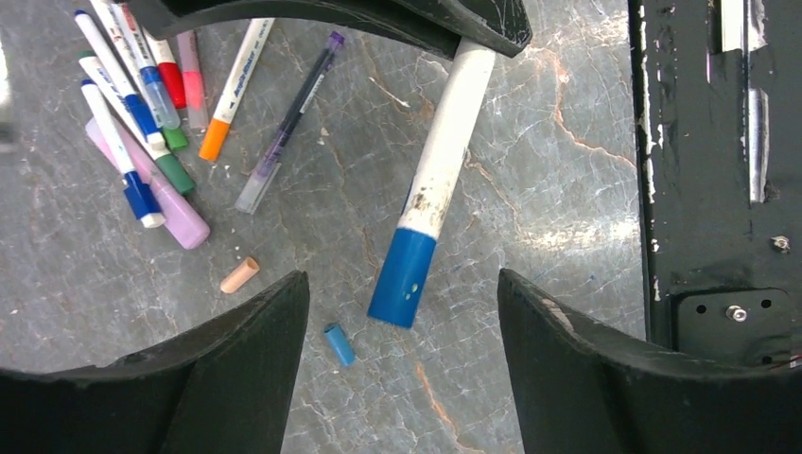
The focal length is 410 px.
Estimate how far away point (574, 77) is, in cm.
26.7
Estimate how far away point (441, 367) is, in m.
0.31
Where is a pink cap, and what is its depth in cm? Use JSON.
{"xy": [184, 224], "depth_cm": 29.1}
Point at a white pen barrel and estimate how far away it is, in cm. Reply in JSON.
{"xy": [408, 260], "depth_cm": 12.9}
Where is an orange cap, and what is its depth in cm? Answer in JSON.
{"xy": [218, 127], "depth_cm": 28.7}
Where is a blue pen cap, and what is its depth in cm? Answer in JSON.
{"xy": [335, 336], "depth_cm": 30.3}
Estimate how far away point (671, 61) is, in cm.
26.0
